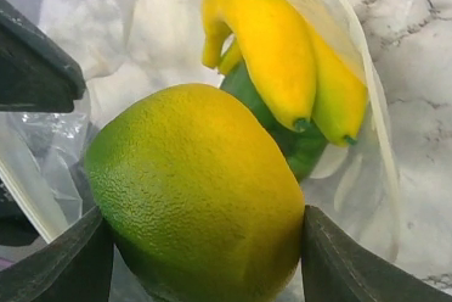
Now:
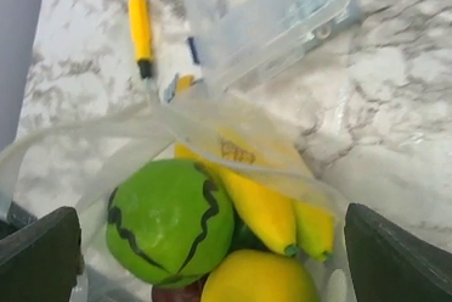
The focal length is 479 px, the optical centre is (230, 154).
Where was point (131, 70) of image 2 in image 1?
out of view
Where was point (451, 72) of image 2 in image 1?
out of view
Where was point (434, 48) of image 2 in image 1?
out of view
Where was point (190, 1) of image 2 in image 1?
out of view
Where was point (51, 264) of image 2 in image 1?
on the gripper
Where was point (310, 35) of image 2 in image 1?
out of view
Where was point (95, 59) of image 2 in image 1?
out of view
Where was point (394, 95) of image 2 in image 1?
out of view
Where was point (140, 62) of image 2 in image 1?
out of view
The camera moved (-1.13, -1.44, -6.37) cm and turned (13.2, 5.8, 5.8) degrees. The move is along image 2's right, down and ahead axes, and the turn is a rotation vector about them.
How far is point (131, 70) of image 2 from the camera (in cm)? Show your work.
In image 1: out of view, so can't triangulate
Depth ~ 53.4 cm
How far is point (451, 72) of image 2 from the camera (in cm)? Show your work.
In image 1: out of view, so can't triangulate
Depth ~ 31.3 cm
